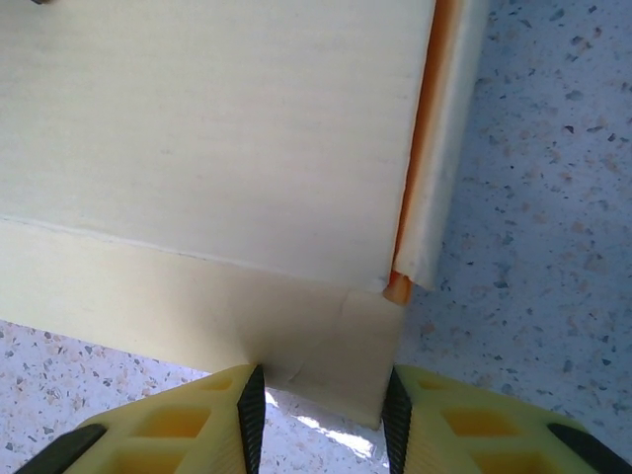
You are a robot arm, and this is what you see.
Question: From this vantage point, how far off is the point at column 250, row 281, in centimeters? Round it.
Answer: 8 cm

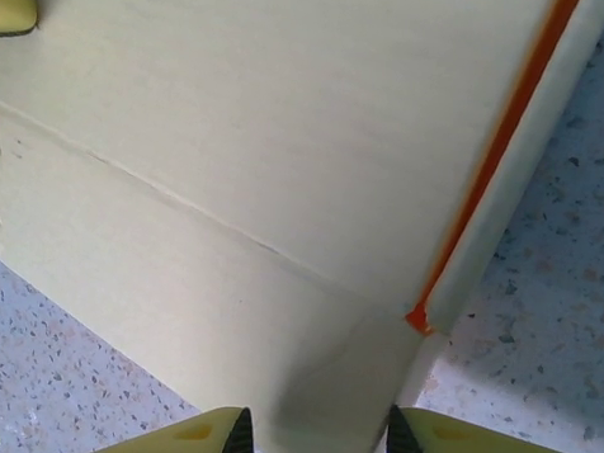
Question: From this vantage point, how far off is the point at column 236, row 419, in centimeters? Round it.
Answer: 8 cm

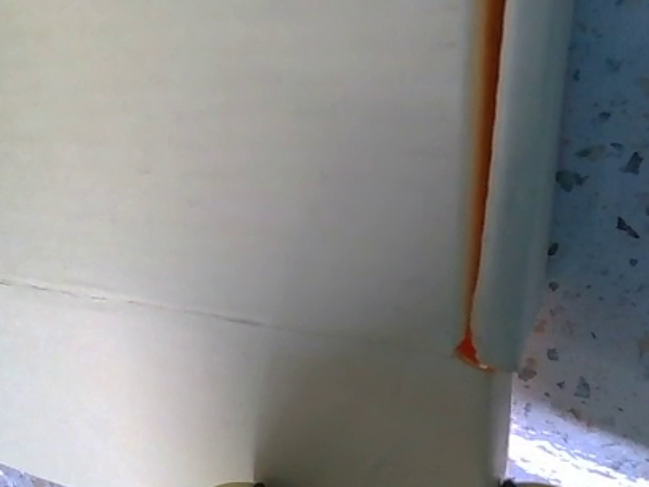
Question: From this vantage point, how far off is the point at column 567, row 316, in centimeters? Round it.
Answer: 10 cm

